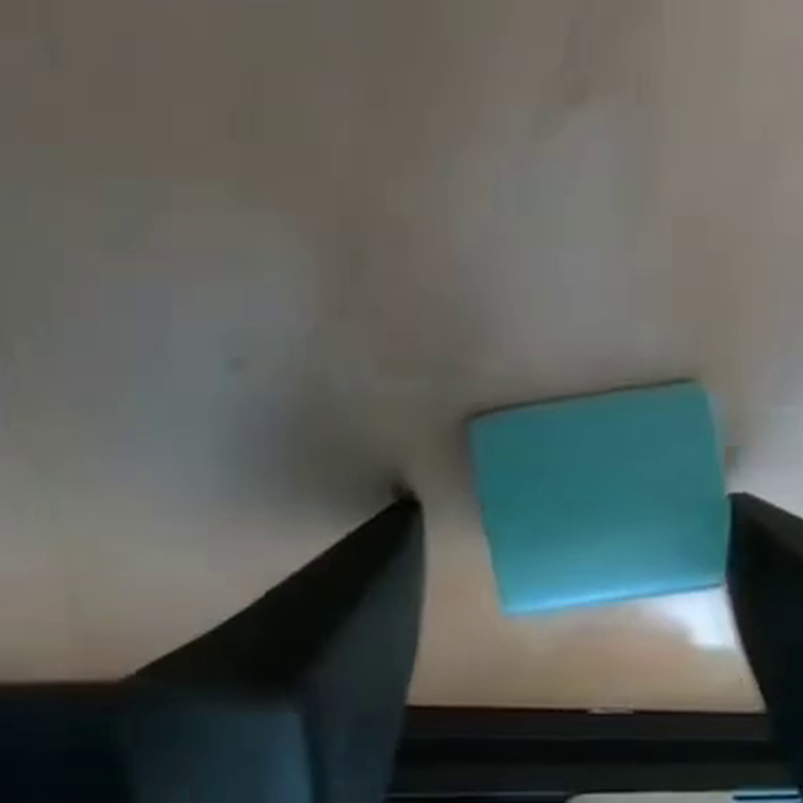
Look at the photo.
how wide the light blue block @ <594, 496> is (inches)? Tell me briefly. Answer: Side to side, the width of the light blue block @ <594, 496> is about 1.2 in.
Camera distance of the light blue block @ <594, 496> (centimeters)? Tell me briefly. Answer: The depth of the light blue block @ <594, 496> is 9.0 cm.
